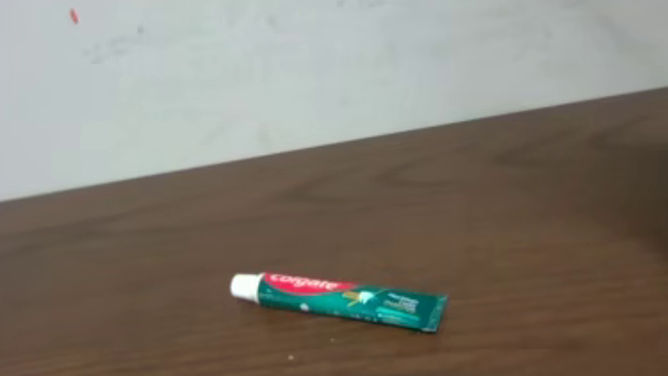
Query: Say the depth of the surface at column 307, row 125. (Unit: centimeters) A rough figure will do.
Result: 62
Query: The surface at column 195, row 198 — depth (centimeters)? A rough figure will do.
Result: 58
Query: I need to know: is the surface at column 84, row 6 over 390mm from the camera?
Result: Yes.
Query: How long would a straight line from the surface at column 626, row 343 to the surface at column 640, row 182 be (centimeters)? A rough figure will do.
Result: 19
